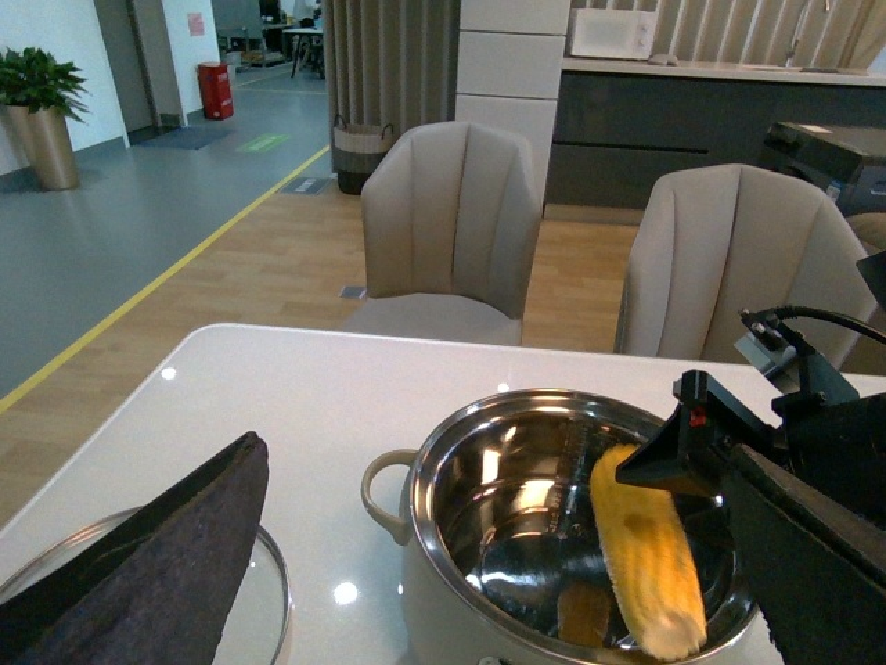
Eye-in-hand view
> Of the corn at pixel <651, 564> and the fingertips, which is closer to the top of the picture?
the fingertips
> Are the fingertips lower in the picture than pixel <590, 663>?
no
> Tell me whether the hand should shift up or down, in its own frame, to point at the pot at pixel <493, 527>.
down
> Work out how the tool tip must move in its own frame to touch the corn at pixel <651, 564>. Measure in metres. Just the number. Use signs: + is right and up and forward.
[0.109, -0.193, 0.126]
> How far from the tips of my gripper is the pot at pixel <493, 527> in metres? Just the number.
0.378
